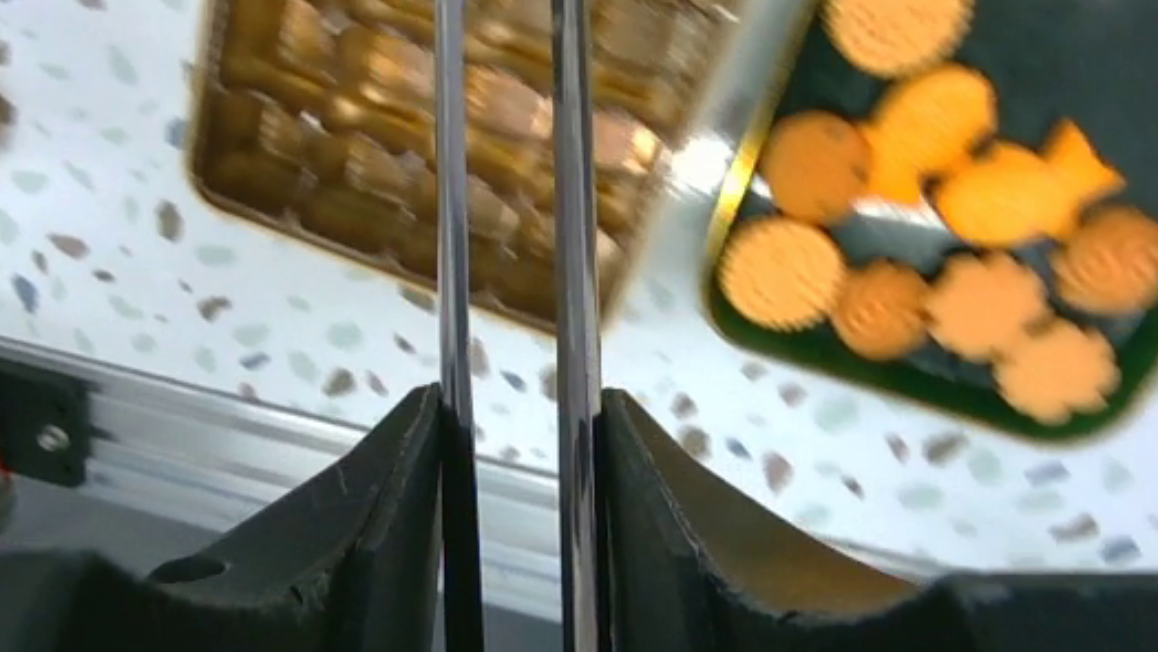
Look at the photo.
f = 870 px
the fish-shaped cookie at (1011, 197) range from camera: 320 mm.
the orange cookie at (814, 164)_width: 39 mm.
